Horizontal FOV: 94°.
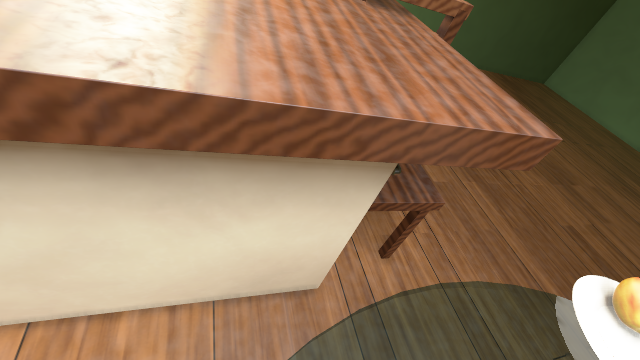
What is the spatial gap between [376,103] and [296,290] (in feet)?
3.12

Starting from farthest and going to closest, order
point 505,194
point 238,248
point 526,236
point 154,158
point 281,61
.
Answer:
point 505,194, point 526,236, point 238,248, point 154,158, point 281,61

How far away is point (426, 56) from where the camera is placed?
72.1 centimetres

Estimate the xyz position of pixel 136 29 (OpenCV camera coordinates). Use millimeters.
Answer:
(-246, -202, 401)

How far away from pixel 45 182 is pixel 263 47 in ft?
1.56

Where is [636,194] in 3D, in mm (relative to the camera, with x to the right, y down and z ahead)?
(3102, 142, 2927)

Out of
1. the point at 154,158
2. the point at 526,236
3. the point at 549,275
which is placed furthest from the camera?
the point at 526,236

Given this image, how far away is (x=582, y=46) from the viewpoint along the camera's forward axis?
455.8 centimetres

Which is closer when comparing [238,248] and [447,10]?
[238,248]

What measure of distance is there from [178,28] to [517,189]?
256.5cm

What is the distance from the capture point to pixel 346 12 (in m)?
0.79

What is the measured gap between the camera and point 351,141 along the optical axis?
18.00 inches

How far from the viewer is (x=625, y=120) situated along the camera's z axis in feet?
13.37

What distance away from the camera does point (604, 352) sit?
0.47 metres

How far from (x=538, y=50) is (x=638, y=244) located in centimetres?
342.9

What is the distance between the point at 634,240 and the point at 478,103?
2765 mm

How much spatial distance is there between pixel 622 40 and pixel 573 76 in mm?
657

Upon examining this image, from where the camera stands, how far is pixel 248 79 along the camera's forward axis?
396mm

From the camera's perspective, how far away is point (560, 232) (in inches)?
81.41

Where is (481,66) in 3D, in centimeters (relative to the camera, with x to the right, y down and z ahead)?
(241.5, -169.7, 446.5)

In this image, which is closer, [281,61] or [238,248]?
[281,61]

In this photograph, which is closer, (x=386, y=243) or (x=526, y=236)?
(x=386, y=243)

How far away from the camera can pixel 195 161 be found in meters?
0.60
